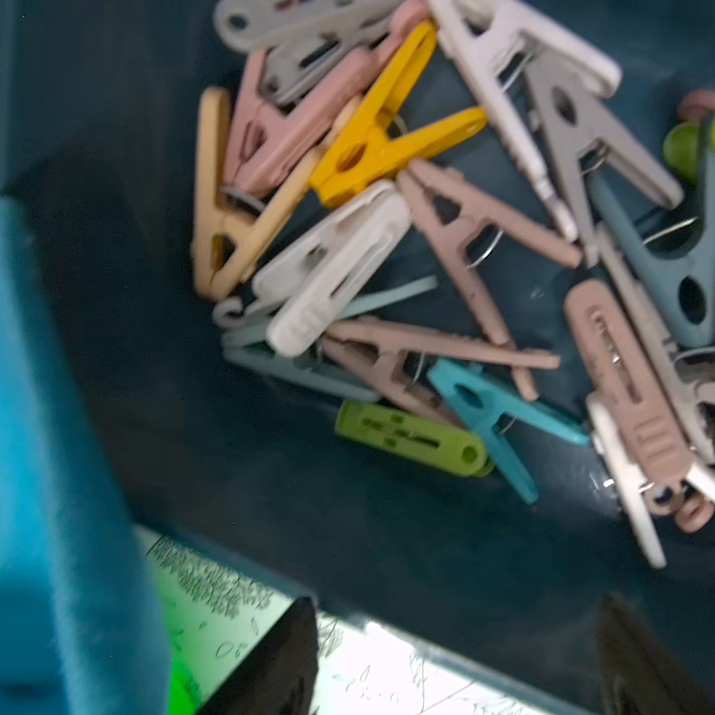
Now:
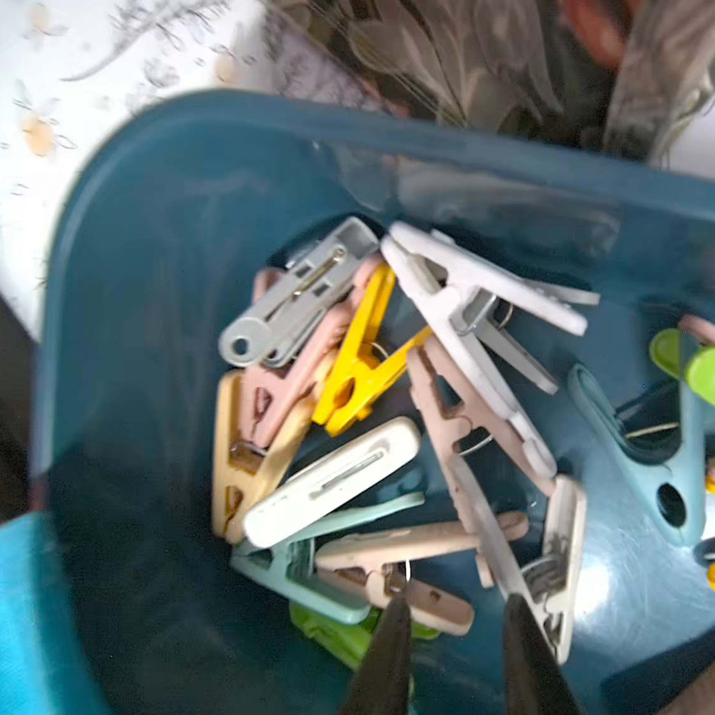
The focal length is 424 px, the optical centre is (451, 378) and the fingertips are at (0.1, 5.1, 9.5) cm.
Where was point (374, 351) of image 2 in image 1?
[393, 125]
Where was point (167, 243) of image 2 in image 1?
out of view
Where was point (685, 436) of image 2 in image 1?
[707, 218]
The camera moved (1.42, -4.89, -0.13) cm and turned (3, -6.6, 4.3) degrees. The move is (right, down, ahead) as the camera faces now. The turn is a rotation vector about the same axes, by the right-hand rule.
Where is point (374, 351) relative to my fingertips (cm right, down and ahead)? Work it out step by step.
Match in image 1: (393, 125)
Lens distortion: small, but non-square pixels can throw off triangulation
Depth ≈ 13.9 cm
Right of the camera = (x - centre x) × depth / focal length = (374 - 451) × 13.9 / 424 = -2.5 cm
Down from the camera = (y - centre y) × depth / focal length = (351 - 378) × 13.9 / 424 = -0.9 cm
From the fingertips = (right, down, depth) - fingertips = (-2.5, -0.9, 13.9) - (0.1, 5.1, 9.5) = (-2.6, -6.0, 4.4) cm
Between the fingers? no
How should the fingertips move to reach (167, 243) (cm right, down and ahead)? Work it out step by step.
Match in image 1: out of view, so can't triangulate
Depth ≈ 11.7 cm
Right of the camera ≈ -7.9 cm
Down from the camera ≈ -3.5 cm
From the fingertips = (right, down, depth) - fingertips = (-7.9, -3.5, 11.7) - (0.1, 5.1, 9.5) = (-8.0, -8.6, 2.2) cm
Between the fingers? no
